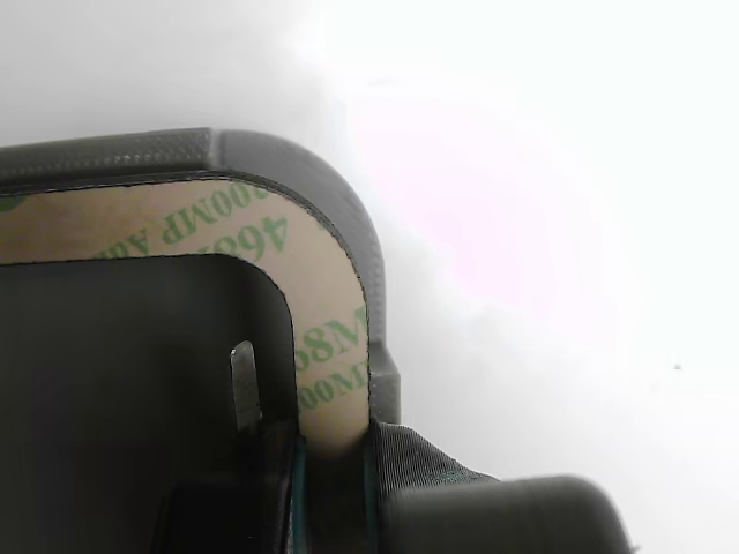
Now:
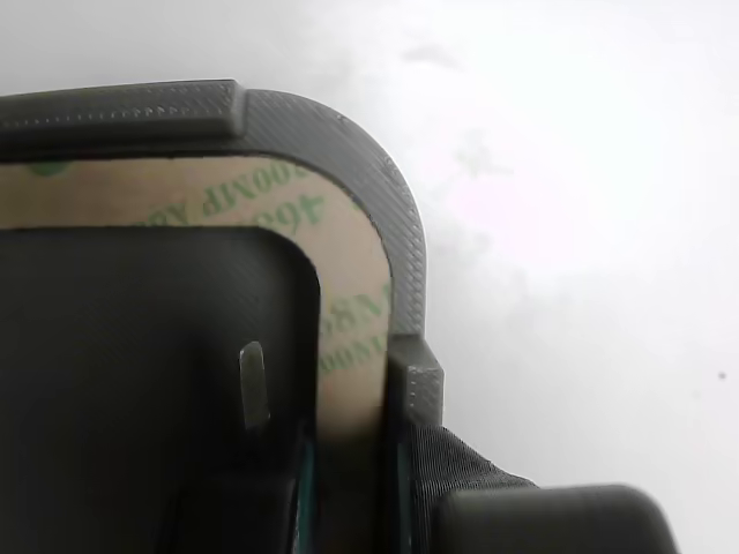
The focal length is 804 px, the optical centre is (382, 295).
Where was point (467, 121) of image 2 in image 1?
[430, 140]
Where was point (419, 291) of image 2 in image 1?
[380, 303]
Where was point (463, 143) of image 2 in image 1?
[427, 161]
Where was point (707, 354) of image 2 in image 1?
[669, 349]
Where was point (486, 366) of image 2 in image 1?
[456, 367]
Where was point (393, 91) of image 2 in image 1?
[360, 115]
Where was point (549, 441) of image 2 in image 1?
[519, 435]
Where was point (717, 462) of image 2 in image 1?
[684, 451]
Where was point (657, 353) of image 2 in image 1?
[620, 350]
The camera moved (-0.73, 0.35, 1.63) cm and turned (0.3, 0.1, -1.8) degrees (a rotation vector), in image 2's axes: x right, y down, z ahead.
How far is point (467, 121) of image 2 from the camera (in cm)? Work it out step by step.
Same point in image 1: (430, 140)
Lens distortion: small
With the camera's turn undone = (430, 140) rotated by (-0.3, -0.1, 1.8) degrees = (433, 146)
Shift in x = 433 − 467 = -34 px
Pixels from centre = 433 − 382 = 51 px
Depth = (focal length × move right − pixels from centre × move ahead) / shift = (804 × (-0.73) − 51 × 1.63) / (-34) = (-586.92 − 83.13) / (-34) = -670.05 / (-34) = 19.7 cm
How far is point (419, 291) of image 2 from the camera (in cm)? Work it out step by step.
Same point in image 1: (380, 303)
Lens distortion: small
With the camera's turn undone = (380, 303) rotated by (-0.3, -0.1, 1.8) degrees = (378, 307)
Shift in x = 378 − 419 = -41 px
Pixels from centre = 378 − 382 = -4 px
Depth = (focal length × move right − pixels from centre × move ahead) / shift = (804 × (-0.73) − (-4) × 1.63) / (-41) = (-586.92 − (-6.52)) / (-41) = -580.4 / (-41) = 14.2 cm
